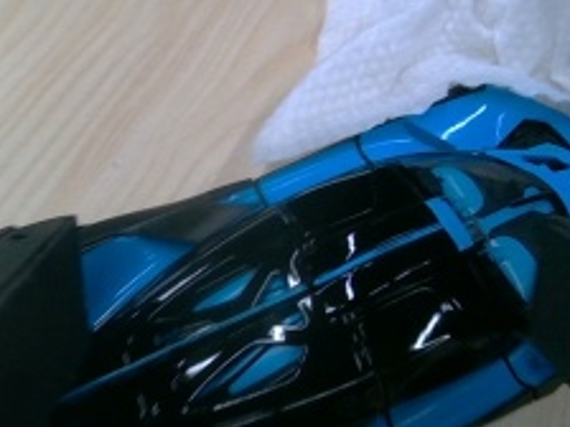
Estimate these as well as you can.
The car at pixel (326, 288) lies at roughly 8.8 cm from the camera.
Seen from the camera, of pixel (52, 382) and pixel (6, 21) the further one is pixel (6, 21).
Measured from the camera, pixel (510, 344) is 9.0 cm away.
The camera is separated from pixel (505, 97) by 12.5 cm.
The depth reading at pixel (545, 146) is 11.8 cm.
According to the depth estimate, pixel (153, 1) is 17.9 cm from the camera.
